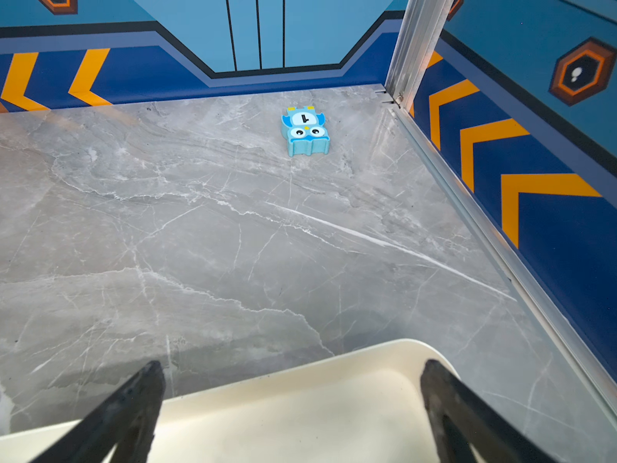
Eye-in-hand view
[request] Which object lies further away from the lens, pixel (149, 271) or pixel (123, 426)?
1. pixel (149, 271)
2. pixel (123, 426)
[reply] 1.
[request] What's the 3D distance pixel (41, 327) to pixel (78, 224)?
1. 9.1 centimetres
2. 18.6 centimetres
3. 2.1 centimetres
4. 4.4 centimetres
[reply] 1.
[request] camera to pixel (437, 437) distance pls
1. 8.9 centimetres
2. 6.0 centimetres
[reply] 1.
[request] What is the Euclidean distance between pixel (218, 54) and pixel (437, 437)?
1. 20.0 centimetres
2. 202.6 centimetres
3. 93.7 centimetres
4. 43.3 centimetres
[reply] 4.
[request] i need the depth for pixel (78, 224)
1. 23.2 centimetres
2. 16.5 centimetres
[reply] 1.
